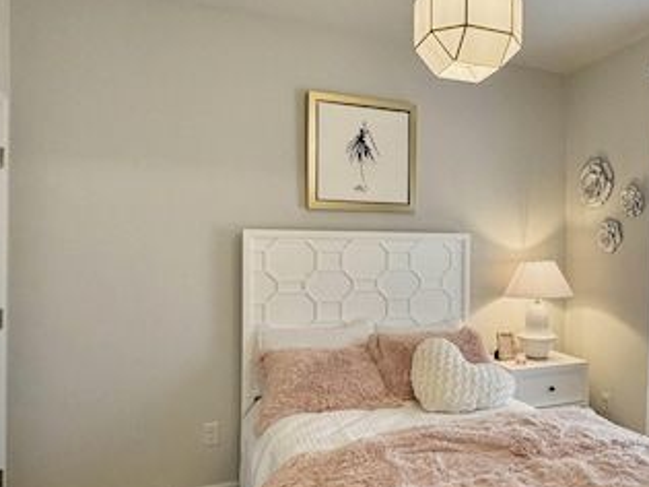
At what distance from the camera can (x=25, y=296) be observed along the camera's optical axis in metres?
2.96

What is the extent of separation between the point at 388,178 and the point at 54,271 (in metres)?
1.82

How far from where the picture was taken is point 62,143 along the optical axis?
3.02 m

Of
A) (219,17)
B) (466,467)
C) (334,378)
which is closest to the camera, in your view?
(466,467)

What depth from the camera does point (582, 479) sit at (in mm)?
1518

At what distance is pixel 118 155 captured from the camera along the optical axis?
3.07 metres

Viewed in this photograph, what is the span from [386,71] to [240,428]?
2.30 metres

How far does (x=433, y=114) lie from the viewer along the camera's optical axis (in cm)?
342

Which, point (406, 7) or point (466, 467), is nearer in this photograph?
point (466, 467)

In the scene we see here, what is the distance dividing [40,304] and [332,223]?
1514 millimetres

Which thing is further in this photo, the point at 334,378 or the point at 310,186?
the point at 310,186

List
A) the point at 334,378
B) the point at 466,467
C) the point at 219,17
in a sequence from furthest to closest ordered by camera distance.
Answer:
the point at 219,17
the point at 334,378
the point at 466,467

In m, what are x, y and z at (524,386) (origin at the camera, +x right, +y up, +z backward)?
(1.24, -0.88, -3.01)

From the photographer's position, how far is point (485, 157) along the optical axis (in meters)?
3.51

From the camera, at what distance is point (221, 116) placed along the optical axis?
10.4ft

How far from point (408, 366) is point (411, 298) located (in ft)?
2.10

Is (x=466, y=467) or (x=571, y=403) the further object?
(x=571, y=403)

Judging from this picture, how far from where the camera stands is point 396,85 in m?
3.36

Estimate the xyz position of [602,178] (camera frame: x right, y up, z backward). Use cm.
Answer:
(190, 44, -324)

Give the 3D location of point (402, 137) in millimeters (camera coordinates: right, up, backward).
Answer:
(539, 673, -3340)

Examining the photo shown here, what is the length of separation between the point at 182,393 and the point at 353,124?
1.80 metres

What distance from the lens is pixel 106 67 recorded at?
10.1 feet

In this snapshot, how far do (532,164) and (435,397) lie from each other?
78.5 inches
